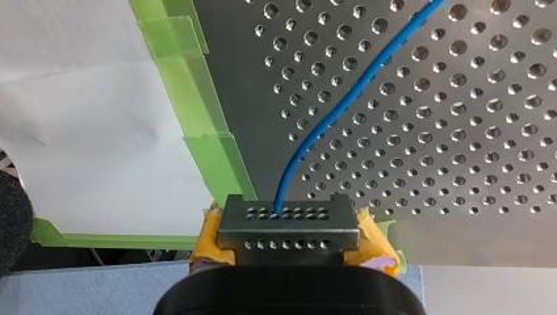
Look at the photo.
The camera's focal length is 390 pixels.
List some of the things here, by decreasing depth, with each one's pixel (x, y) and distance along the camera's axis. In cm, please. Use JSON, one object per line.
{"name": "green tape", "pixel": [45, 234], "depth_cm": 49.8}
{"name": "black fuzzy object", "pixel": [16, 210], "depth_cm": 44.7}
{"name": "white paper sheet", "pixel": [91, 130], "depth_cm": 35.1}
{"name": "green tape", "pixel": [384, 226], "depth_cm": 33.2}
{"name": "green tape", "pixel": [217, 158], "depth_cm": 33.0}
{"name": "green tape", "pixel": [172, 43], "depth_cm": 26.8}

